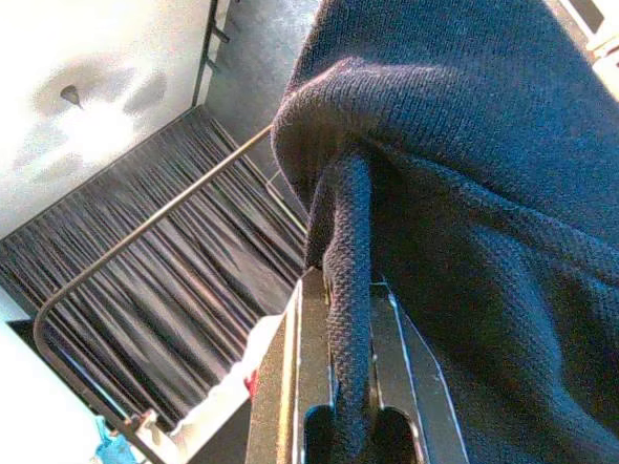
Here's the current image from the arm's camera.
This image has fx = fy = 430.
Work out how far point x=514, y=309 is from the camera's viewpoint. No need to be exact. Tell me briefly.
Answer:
Somewhere near 8 cm.
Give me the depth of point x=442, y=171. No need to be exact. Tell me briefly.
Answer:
Estimated at 8 cm.
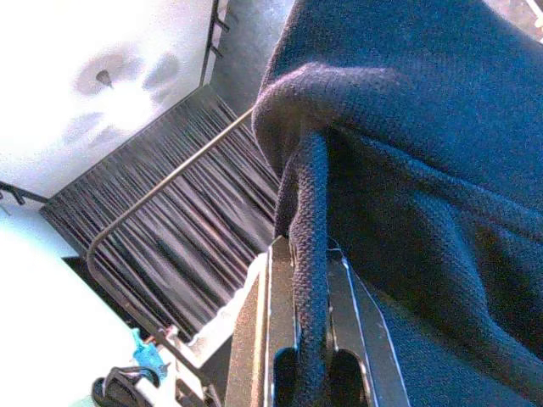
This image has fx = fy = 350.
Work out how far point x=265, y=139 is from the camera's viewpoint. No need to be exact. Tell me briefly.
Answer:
Somewhere near 10 cm.
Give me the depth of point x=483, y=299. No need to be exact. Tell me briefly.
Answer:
Estimated at 8 cm.
